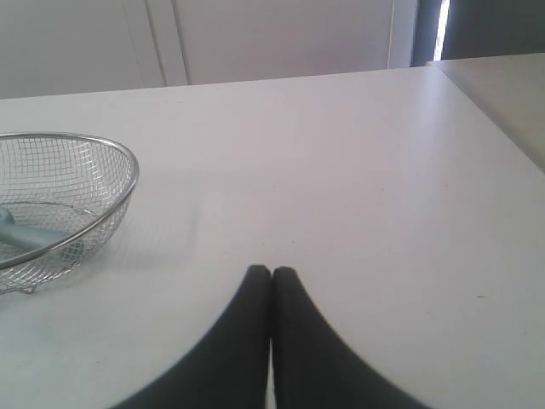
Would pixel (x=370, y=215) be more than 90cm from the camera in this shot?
no
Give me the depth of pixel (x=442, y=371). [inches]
10.1in
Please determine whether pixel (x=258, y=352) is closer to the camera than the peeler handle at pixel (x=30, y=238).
yes
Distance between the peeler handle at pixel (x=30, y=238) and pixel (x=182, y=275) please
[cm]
13.9cm
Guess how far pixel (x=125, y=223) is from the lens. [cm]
41.1cm
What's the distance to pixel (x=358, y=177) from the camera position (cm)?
43.1cm
